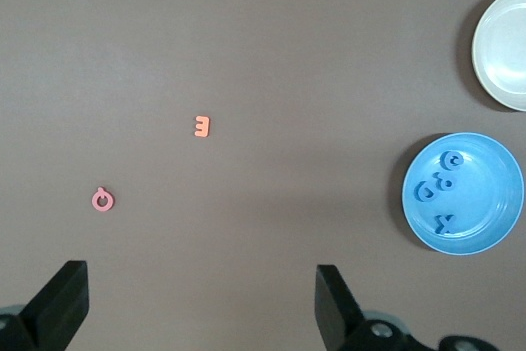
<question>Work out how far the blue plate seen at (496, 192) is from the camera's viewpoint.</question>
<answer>634 mm.</answer>
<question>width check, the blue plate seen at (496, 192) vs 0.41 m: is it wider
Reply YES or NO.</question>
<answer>NO.</answer>
